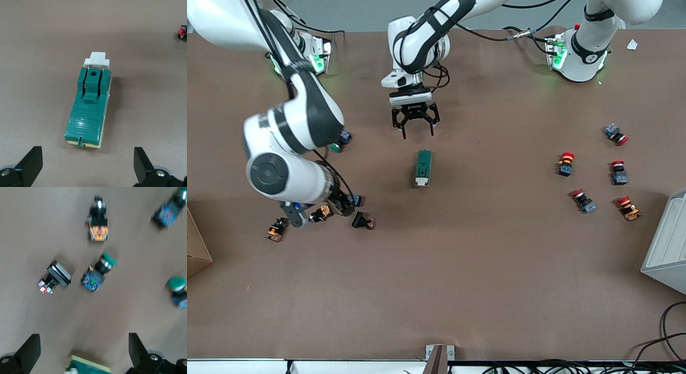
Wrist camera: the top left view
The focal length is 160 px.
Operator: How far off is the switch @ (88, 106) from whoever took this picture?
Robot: about 8.5 inches
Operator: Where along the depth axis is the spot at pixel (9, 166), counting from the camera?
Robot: about 7.9 inches
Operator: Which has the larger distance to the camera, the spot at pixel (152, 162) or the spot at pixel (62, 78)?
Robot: the spot at pixel (62, 78)
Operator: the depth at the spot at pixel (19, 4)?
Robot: about 18.5 inches
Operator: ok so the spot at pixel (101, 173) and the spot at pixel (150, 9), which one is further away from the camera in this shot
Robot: the spot at pixel (150, 9)
